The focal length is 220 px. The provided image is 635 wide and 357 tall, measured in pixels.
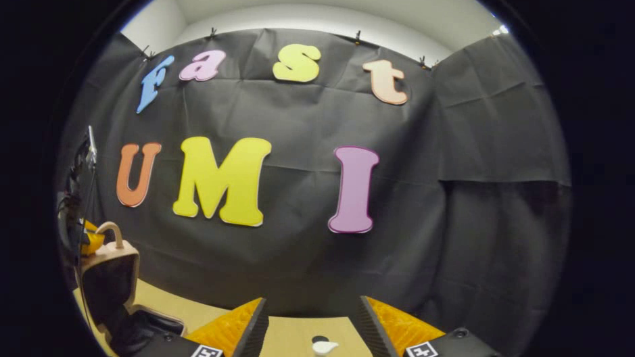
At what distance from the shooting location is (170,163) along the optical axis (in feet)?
2.387

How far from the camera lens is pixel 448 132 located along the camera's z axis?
871 mm

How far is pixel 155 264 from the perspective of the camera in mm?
658

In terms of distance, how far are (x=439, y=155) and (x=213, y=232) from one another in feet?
3.264

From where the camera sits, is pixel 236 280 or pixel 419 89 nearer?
pixel 236 280

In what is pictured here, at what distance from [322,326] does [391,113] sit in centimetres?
95.1

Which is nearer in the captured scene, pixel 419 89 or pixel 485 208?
pixel 485 208

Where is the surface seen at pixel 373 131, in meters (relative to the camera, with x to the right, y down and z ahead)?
(0.208, -0.206, 0.800)

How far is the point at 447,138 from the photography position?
87.7 centimetres

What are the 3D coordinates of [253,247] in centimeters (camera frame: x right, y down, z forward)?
(-21.6, 25.4, 69.0)

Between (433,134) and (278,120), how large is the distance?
676 mm

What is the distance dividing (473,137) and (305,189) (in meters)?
0.730

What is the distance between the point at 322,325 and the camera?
2.056 feet

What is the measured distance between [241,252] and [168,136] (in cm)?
60.4

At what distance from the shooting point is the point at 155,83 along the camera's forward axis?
765 mm

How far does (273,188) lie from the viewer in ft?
2.385

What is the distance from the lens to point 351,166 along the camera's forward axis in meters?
0.764

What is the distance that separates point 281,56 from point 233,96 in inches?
11.19

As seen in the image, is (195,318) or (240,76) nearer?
(195,318)

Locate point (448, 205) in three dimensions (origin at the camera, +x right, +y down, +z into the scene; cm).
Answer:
(57.2, 10.2, 85.0)

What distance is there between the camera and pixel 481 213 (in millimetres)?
685
